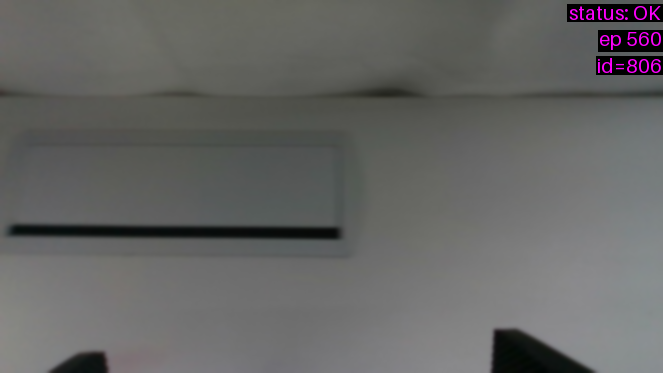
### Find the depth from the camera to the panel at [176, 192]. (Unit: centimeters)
46.0 centimeters

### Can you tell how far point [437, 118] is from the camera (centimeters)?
46.2 centimeters

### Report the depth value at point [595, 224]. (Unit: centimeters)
41.6 centimeters

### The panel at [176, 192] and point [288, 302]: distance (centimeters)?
15.7 centimeters

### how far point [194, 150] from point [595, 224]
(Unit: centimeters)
38.2 centimeters

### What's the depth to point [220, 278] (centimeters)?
42.4 centimeters

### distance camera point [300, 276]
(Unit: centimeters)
41.8 centimeters

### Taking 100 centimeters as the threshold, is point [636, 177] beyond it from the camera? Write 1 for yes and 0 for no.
0

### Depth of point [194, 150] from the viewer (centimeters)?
47.5 centimeters

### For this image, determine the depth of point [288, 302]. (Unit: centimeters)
41.1 centimeters

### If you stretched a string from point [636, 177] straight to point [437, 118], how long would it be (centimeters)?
18.4 centimeters

